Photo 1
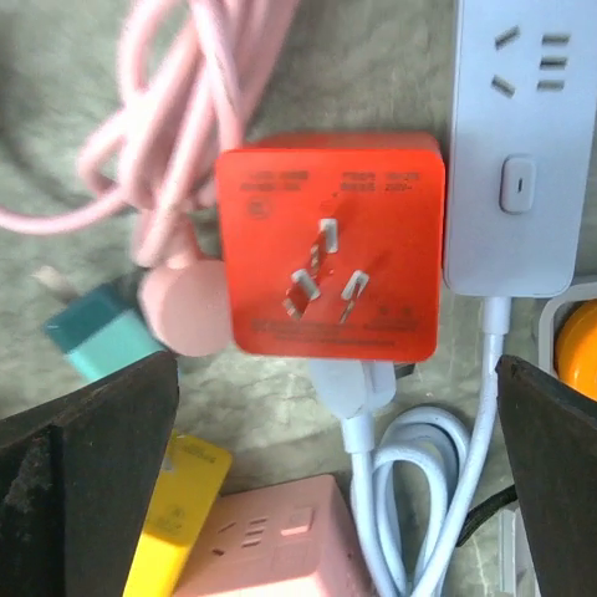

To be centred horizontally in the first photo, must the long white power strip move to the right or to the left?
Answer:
Left.
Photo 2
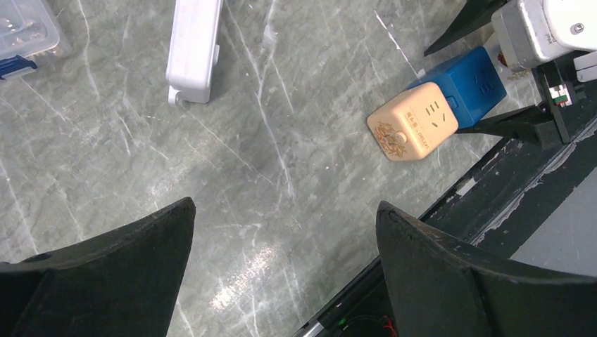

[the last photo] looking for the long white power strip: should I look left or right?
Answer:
Left.
